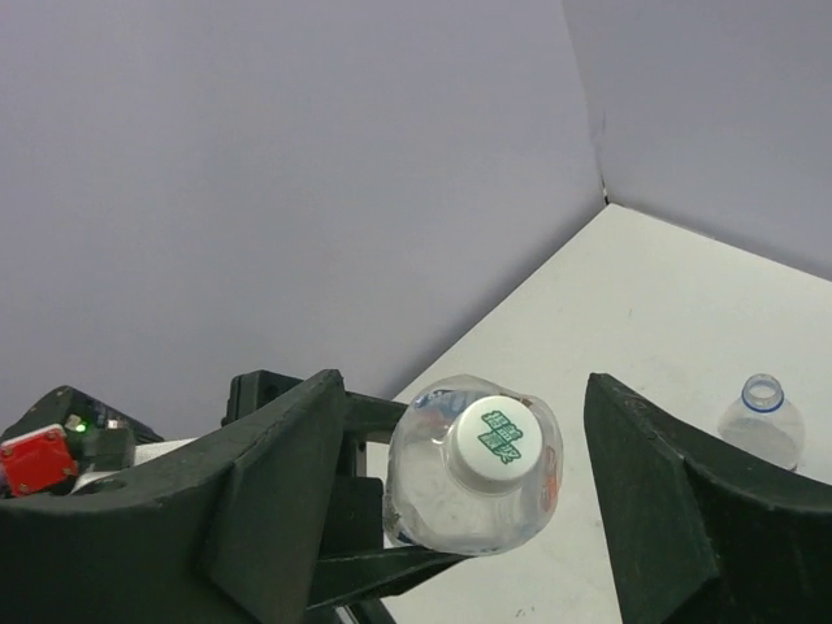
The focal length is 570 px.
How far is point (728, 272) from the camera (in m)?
0.826
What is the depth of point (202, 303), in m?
0.635
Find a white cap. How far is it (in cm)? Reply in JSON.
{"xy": [495, 436], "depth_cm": 19.5}
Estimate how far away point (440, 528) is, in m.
0.203
